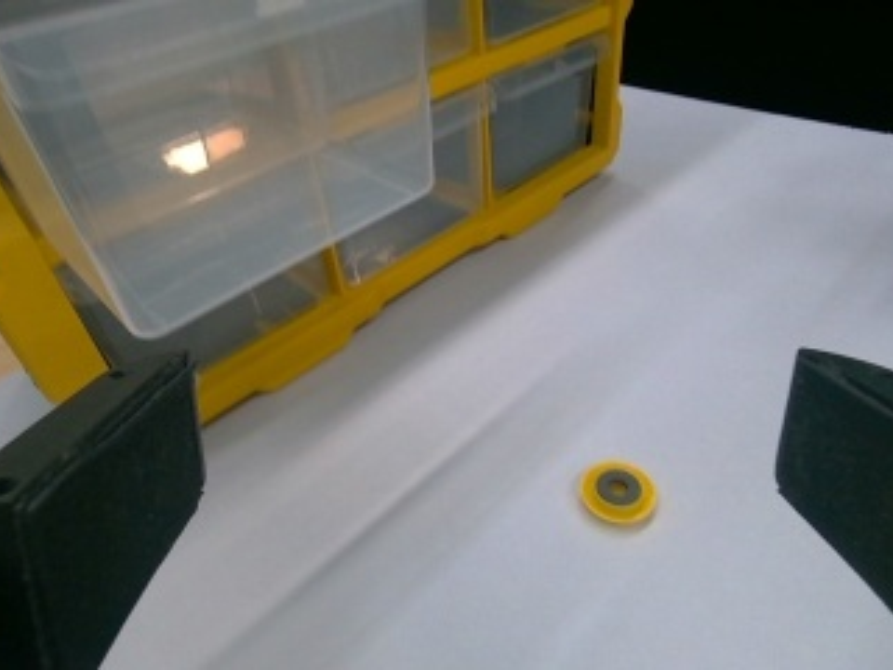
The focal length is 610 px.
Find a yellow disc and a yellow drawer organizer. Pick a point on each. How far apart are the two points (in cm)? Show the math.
Yellow disc: pixel (615, 484), depth ≈ 24.7 cm
Yellow drawer organizer: pixel (526, 54), depth ≈ 35.1 cm
Offset across the image ≈ 22.5 cm
Depth offset = 35.1 - 24.7 = 10.4 cm
Total distance = √(offset across the image² + depth offset²) = √(22.5² + 10.4²) = 24.8 cm
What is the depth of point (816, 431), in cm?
8.3
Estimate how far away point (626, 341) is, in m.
0.317
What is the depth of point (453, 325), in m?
0.344
